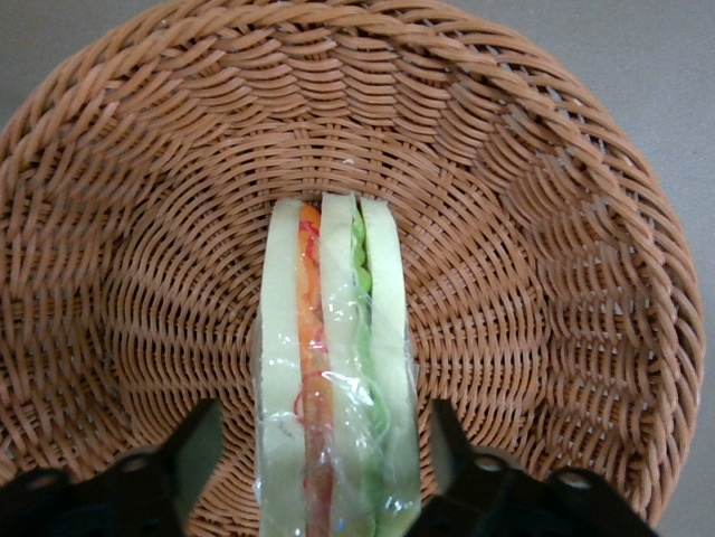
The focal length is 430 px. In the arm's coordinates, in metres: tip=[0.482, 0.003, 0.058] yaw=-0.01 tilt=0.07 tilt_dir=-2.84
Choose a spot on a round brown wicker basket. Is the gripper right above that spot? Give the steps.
Round brown wicker basket: at (504, 225)
Spot straight below the gripper: (328, 413)
Offset right in the image ≈ 0.072 m
Offset up in the image ≈ 0.067 m
Image right, in the arm's axes = (cos(yaw), sin(yaw)) = (cos(-0.01), sin(-0.01)) = (1.000, -0.010)
Image up, in the arm's axes = (-sin(yaw), cos(yaw)) = (0.010, 1.000)
Move = offset right × image right + offset up × image up = 0.072 × (1.000, -0.010) + 0.067 × (0.010, 1.000) = (0.073, 0.066) m
Target = tip + move = (0.482, 0.003) + (0.073, 0.066) = (0.555, 0.069) m
Distance to move = √(0.073² + 0.066²) = 0.098 m
Lined up (within 0.02 m)? 0.098 ≥ 0.02, so no
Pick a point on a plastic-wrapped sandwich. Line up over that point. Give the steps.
Plastic-wrapped sandwich: at (336, 369)
Spot straight below the gripper: (328, 413)
Offset right in the image ≈ 0.007 m
Offset up in the image ≈ 0.027 m
Image right, in the arm's axes = (cos(yaw), sin(yaw)) = (cos(-0.01), sin(-0.01)) = (1.000, -0.010)
Image up, in the arm's axes = (-sin(yaw), cos(yaw)) = (0.010, 1.000)
Move = offset right × image right + offset up × image up = 0.007 × (1.000, -0.010) + 0.027 × (0.010, 1.000) = (0.007, 0.027) m
Target = tip + move = (0.482, 0.003) + (0.007, 0.027) = (0.489, 0.030) m
Distance to move = √(0.007² + 0.027²) = 0.028 m
Lined up before moving (within 0.02 m)? 0.028 ≥ 0.02, so no
